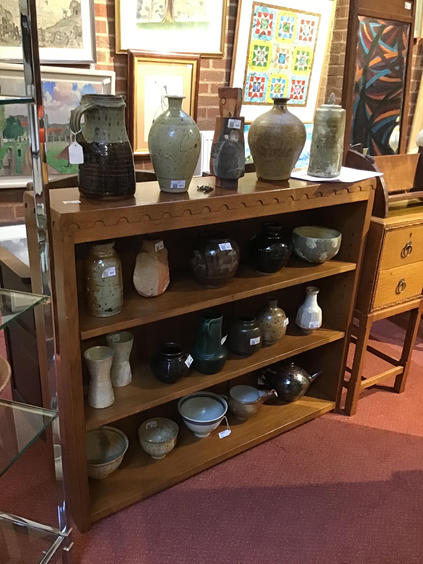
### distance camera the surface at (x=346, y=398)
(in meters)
2.69 meters

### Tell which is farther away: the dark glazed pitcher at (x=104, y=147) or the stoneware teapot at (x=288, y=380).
The stoneware teapot

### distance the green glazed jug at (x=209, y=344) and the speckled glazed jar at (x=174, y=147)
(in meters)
0.65 meters

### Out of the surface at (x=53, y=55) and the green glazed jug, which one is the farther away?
The surface at (x=53, y=55)

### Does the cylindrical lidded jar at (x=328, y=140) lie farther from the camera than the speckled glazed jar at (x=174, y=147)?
Yes

